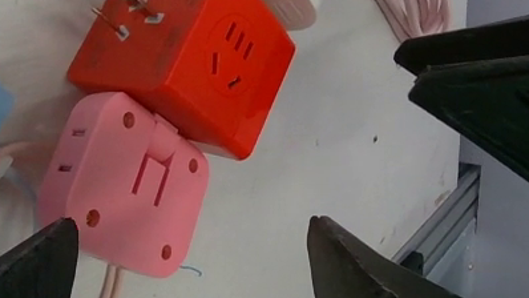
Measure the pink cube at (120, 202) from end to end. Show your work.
Actual size ≈ 5.4 cm
Edge pixels: (97, 259), (156, 116)
Size in pixels = √((156 − 97)² + (259 − 116)²) = 155 px
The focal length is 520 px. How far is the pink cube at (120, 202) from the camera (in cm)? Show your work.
Depth = focal length × actual size / size in pixels = 520 × 5.4 / 155 = 18.1 cm
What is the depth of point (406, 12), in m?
0.409
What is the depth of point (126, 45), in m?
0.193
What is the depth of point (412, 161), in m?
0.506
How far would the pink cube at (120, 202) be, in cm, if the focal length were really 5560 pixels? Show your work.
Depth = focal length × actual size / size in pixels = 5560 × 5.4 / 155 = 193.7 cm
